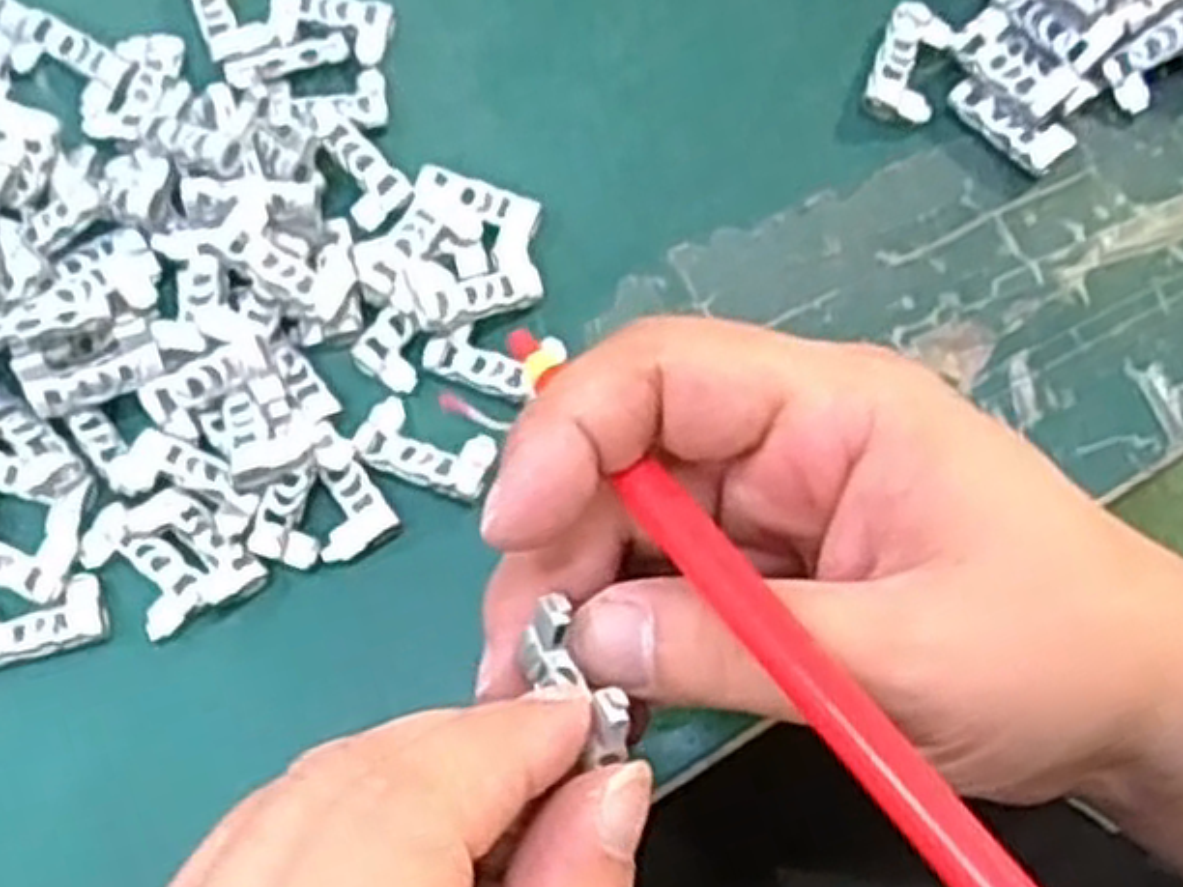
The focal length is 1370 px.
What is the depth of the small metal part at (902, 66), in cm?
33.7
